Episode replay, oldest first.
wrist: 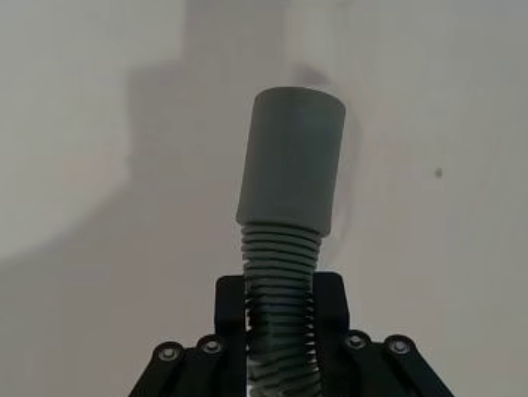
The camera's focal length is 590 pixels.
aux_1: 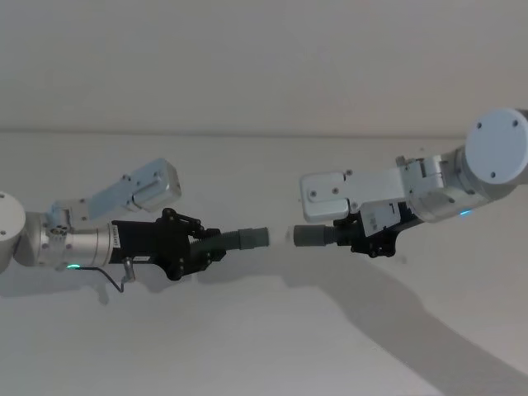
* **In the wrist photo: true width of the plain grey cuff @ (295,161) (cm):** 2.7
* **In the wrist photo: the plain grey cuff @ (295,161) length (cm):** 4.0
